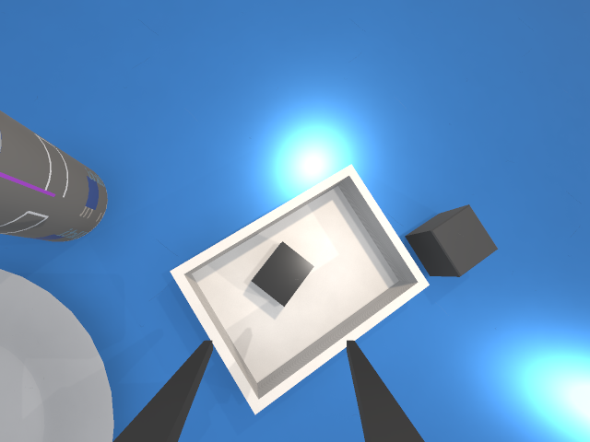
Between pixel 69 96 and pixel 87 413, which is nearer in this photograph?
pixel 87 413

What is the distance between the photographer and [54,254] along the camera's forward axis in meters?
0.25

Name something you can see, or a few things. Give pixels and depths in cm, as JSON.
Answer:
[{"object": "block", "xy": [282, 273], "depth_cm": 24.8}, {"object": "tray", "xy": [324, 302], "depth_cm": 26.9}, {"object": "can", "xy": [45, 188], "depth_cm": 17.8}]

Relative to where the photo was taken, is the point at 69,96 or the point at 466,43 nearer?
the point at 69,96

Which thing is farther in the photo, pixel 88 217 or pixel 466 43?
pixel 466 43

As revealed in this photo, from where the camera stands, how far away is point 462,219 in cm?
25.7

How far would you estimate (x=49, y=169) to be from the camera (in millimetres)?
179

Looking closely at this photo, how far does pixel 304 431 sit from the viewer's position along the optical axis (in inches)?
9.97

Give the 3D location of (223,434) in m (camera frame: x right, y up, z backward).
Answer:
(-0.057, -0.169, -0.244)

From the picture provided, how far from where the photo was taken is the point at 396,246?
25.3cm

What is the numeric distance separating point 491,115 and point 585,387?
285 millimetres

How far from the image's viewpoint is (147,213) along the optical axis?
0.858 feet

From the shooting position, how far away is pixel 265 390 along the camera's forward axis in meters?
0.23

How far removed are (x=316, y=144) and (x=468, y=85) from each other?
18.7 centimetres

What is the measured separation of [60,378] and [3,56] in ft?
0.89

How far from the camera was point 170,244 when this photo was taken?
0.26 m

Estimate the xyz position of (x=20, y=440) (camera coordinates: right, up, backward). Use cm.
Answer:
(-19.6, -15.7, -22.0)

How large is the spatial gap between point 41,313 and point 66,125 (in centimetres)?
15.4
